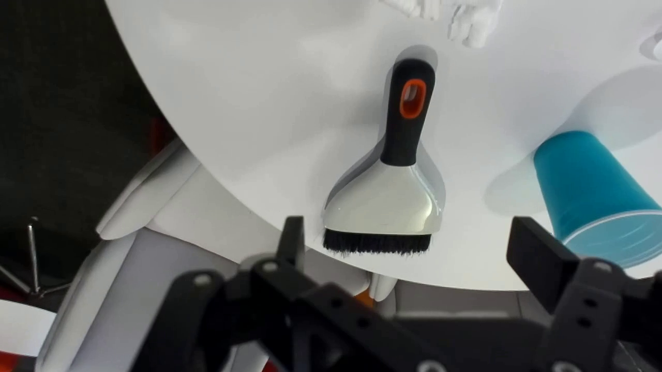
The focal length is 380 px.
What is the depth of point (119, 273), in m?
0.983
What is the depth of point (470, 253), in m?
0.557
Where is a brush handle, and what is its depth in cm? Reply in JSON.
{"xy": [412, 80], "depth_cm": 31.6}
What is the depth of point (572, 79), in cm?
34.2
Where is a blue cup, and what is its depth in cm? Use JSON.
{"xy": [605, 215], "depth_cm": 30.1}
